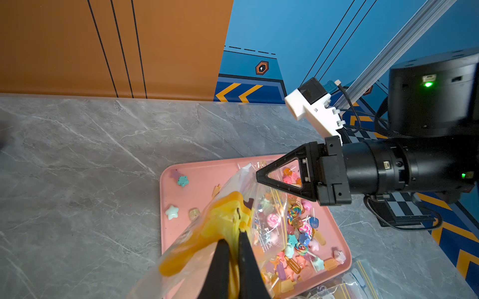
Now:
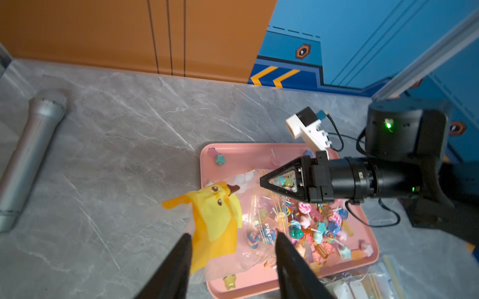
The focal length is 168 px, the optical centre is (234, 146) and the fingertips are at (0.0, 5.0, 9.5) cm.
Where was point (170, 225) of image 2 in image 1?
[124, 262]
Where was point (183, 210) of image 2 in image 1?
[140, 242]
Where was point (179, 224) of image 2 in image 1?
[135, 260]
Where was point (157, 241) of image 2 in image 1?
[106, 284]
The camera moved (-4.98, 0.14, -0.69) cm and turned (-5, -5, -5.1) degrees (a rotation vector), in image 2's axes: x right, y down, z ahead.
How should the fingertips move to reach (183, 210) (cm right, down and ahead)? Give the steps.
In image 1: (140, 242)
Lens distortion: small
Without the rotation = (140, 242) rotated by (5, 5, 5.1) degrees = (155, 213)
Disparity in x = 155 − 183 = -28 px
Pixels from centre = 155 − 234 = -79 px
Depth = (focal length × move right − pixels from centre × move ahead) / disparity = (168 × (-4.98) − (-79) × (-0.69)) / (-28) = (-836.64 − 54.51) / (-28) = -891.15 / (-28) = 31.8 cm
Right of the camera ≈ -9.6 cm
Down from the camera ≈ 11.3 cm
From the fingertips = (right, down, depth) − fingertips = (-9.6, 11.3, 31.8) − (0.0, 5.0, 9.5) = (-9.6, 6.3, 22.3) cm
Would the fingertips close on that exact spot? no
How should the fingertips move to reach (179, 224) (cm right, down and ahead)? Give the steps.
In image 1: (135, 260)
Lens distortion: small
Without the rotation = (135, 260) rotated by (5, 5, 5.1) degrees = (150, 228)
Disparity in x = 150 − 179 = -29 px
Pixels from centre = 150 − 234 = -84 px
Depth = (focal length × move right − pixels from centre × move ahead) / disparity = (168 × (-4.98) − (-84) × (-0.69)) / (-29) = (-836.64 − 57.96) / (-29) = -894.6 / (-29) = 30.8 cm
Right of the camera ≈ -10.1 cm
Down from the camera ≈ 13.5 cm
From the fingertips = (right, down, depth) − fingertips = (-10.1, 13.5, 30.8) − (0.0, 5.0, 9.5) = (-10.1, 8.5, 21.3) cm
Would the fingertips close on that exact spot? no
